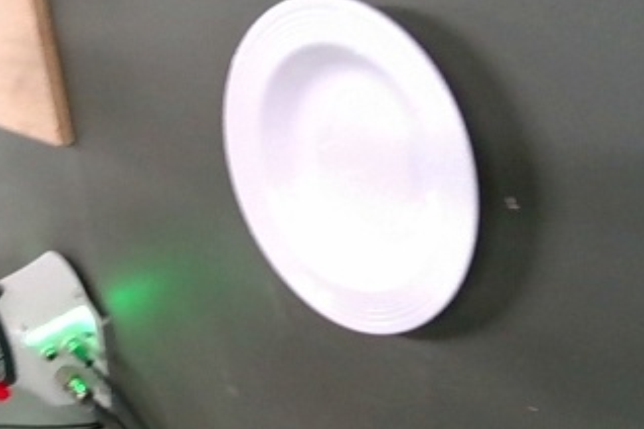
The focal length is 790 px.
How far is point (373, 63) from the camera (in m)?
0.45
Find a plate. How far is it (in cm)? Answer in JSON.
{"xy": [349, 154], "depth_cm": 50.5}
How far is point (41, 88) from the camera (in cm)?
85.5
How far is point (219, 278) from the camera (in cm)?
71.2
